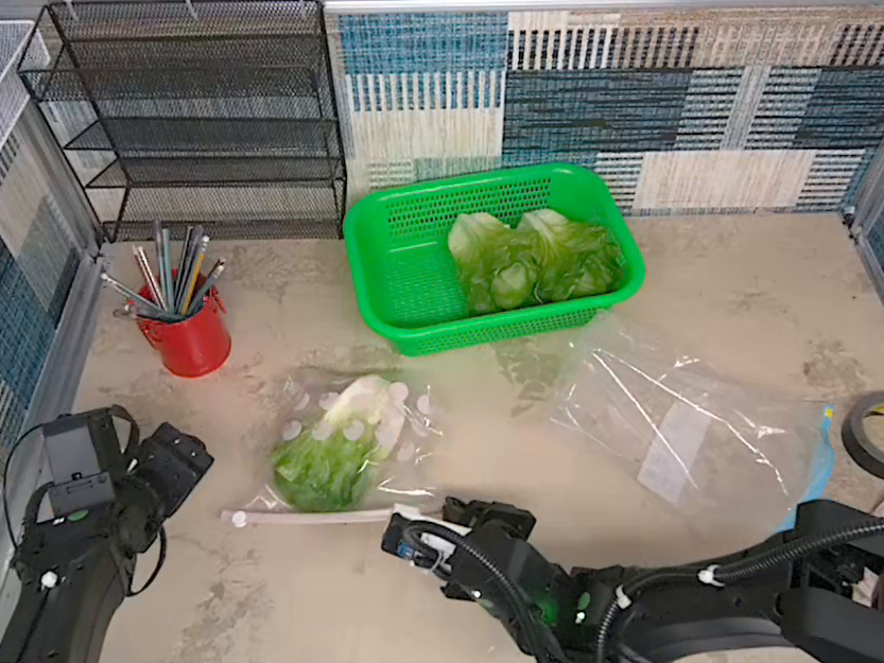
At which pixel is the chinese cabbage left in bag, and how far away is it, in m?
(492, 265), 1.034 m
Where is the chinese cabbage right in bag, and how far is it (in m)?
(568, 259), 1.045 m
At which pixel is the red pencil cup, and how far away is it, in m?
(189, 345), 1.075 m
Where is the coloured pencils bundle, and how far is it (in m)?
(160, 288), 1.020 m
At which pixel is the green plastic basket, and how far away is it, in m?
(495, 257), 1.038 m
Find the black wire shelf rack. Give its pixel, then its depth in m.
(182, 119), 1.111 m
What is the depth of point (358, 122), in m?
1.13
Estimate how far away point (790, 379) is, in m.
1.05
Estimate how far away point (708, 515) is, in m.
0.92
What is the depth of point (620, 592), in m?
0.62
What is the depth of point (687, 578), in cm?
58.6
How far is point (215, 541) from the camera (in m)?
0.91
